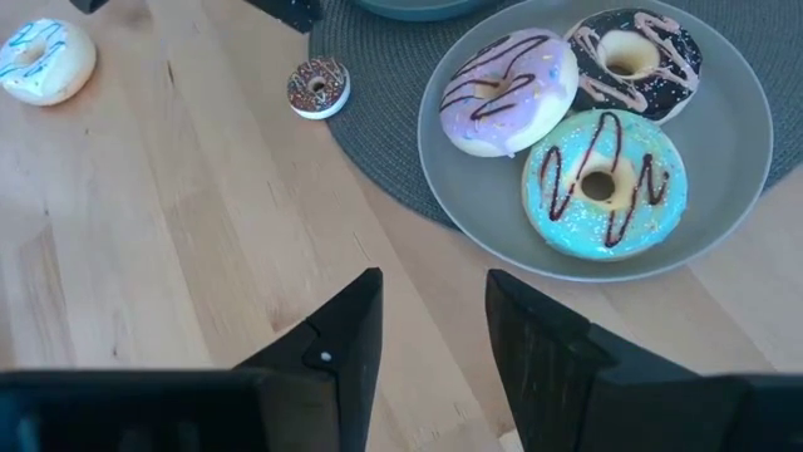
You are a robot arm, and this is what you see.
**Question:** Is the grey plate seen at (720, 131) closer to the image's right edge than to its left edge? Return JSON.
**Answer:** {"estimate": "yes"}

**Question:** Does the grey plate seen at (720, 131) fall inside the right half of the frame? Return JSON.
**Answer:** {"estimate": "yes"}

